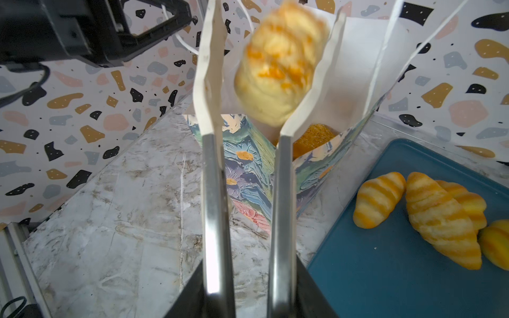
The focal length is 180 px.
Give me a length estimate for the striped croissant at column 380, row 192. I need it in cm. Number only.
12.6
depth of the striped croissant at column 380, row 192
I need it in cm. Number only.
32.2
dist the dark-blue tray at column 380, row 274 to the striped croissant at column 380, row 192? I need it in cm. Number only.
12.5
